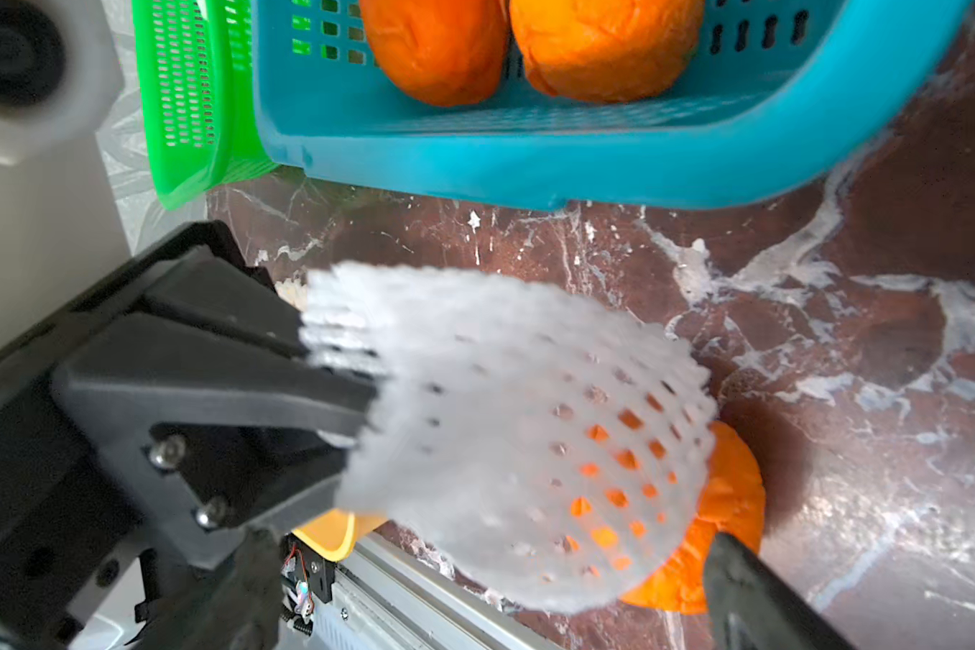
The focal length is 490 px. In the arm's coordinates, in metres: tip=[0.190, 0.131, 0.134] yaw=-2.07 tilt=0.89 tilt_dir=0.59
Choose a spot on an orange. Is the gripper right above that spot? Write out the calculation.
Orange: at (730, 513)
Where the gripper would land: (744, 397)
Gap right in the image ≈ 0.009 m (measured in the arm's xy plane; from this camera angle, the point appears left of the landing spot)
Gap up in the image ≈ -0.026 m
Image right, in the arm's axes = (cos(yaw), sin(yaw)) = (cos(-2.07), sin(-2.07)) = (-0.479, -0.878)
Image up, in the arm's axes = (-sin(yaw), cos(yaw)) = (0.878, -0.479)
Move = gap right · image right + gap up · image up = 0.009 · (-0.479, -0.878) + (-0.026) · (0.878, -0.479) = (-0.027, 0.005) m
Goal = tip + move = (0.190, 0.131) + (-0.027, 0.005) = (0.163, 0.136) m
Distance to move = √((-0.027)² + 0.005²) = 0.027 m
Lined up (within 0.02 m)? 0.027 ≥ 0.02, so no
